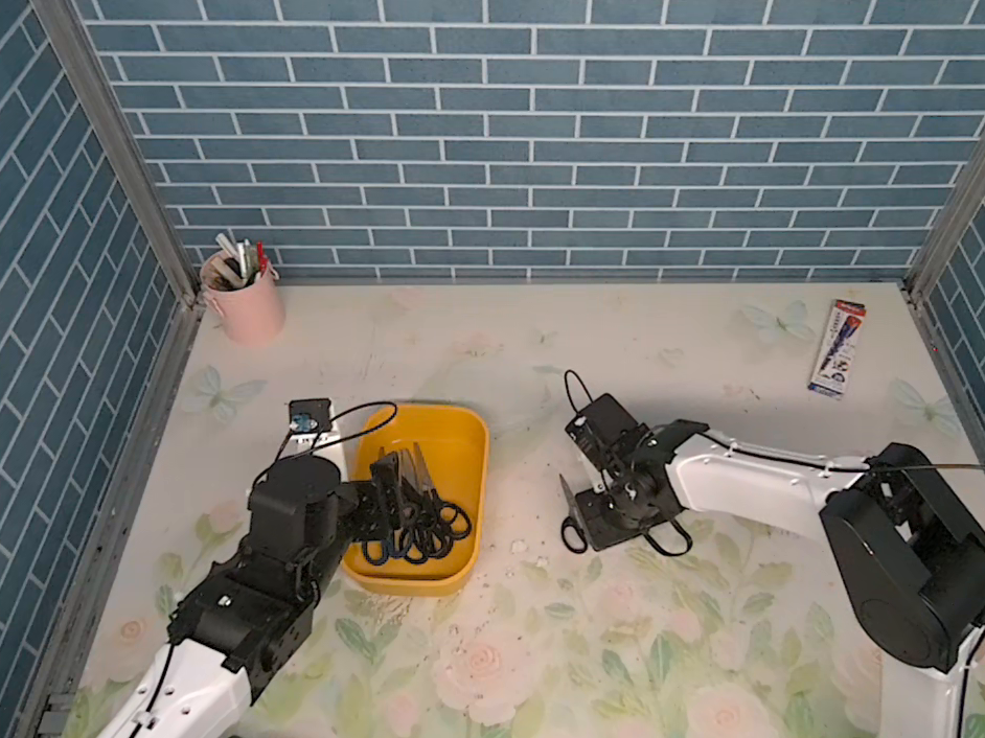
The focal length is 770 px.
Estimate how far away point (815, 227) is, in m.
1.185
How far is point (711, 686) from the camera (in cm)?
84.5
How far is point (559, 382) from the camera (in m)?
1.108
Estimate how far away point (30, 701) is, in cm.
87.6
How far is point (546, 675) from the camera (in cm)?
85.2
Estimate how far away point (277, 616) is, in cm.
56.2
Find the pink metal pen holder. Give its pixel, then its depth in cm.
(257, 314), 110.2 cm
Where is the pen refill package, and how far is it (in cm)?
(830, 374), 110.5 cm
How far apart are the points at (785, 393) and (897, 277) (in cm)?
34.8
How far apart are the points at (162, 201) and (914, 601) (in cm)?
108.6
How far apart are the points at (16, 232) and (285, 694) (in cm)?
59.1
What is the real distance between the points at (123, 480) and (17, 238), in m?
0.367
